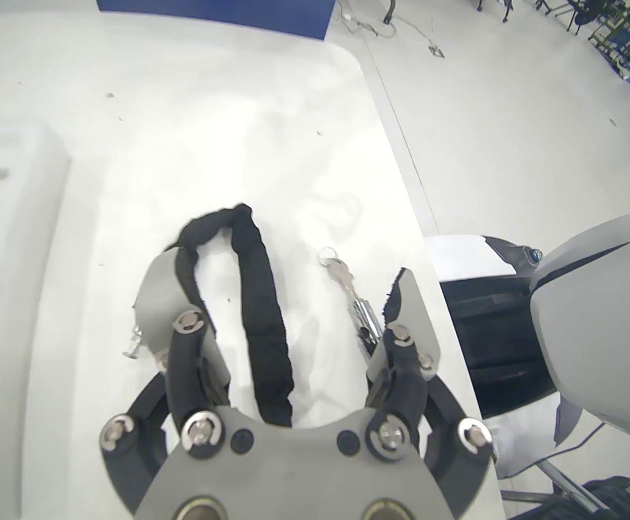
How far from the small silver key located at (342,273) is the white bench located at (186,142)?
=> 22 cm
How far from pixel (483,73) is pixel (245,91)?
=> 265 cm
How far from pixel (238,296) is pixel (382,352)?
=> 16 cm
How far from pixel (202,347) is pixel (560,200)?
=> 235 cm
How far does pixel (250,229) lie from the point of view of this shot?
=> 23 cm
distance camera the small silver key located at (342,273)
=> 26 cm
